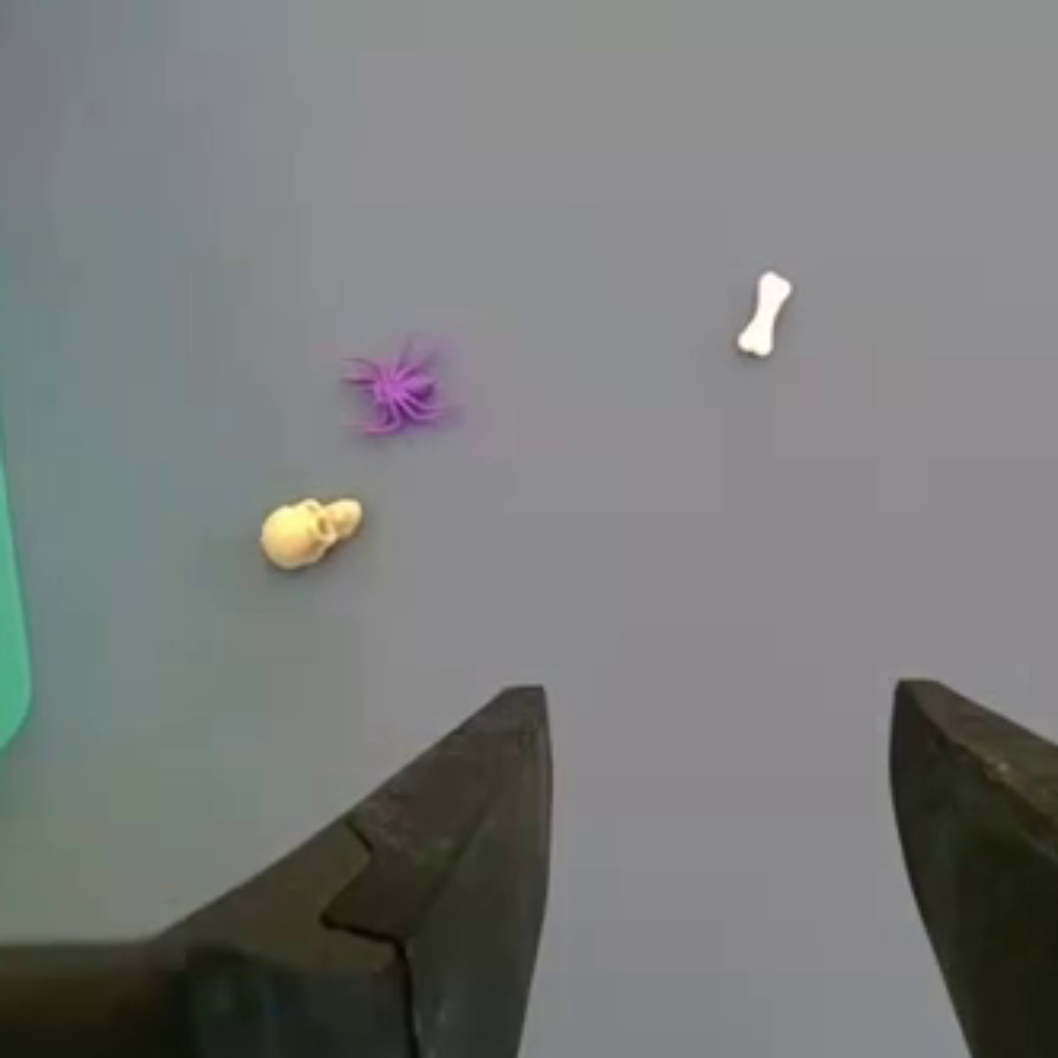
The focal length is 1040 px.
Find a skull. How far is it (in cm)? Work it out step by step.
Position in the image: (311, 525)
Endpoints: (263, 533), (353, 533)
Apparent size = 353 - 263 = 90 px
Real size ≈ 2.2 cm
Distance = focal length * real size / apparent size = 1040 * 2.2 / 90 = 25.4 cm
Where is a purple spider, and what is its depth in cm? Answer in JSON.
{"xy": [397, 381], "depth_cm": 28.0}
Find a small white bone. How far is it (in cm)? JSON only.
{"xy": [771, 289], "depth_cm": 29.5}
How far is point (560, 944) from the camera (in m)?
0.242
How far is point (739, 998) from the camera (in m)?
0.241
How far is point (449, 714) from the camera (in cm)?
25.7
